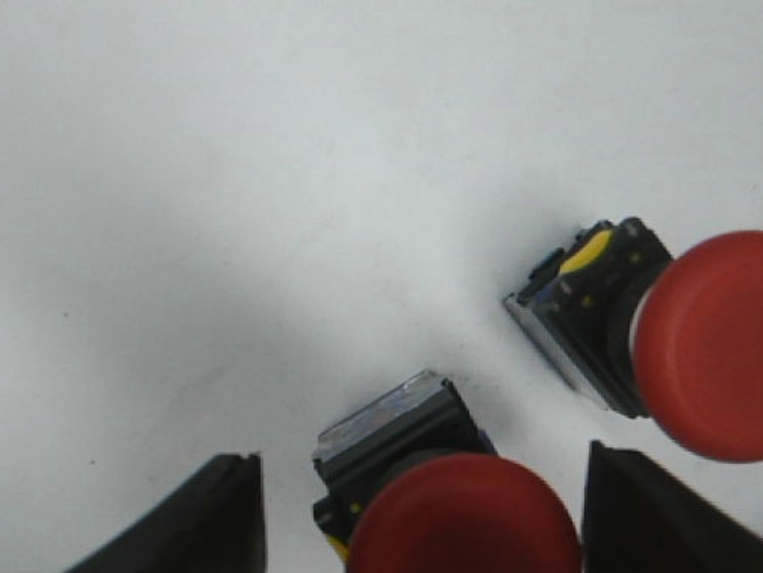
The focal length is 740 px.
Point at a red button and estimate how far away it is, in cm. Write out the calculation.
Position in the image: (467, 560)
Edge pixels: (347, 572), (580, 572)
Span in pixels = 580 - 347 = 233 px
Real span ≈ 3.7 cm
Distance from the camera = focal length · real span / span in pixels = 740 · 3.7 / 233 = 11.8 cm
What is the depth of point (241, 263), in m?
0.177
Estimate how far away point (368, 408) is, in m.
0.182
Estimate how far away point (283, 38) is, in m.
0.173
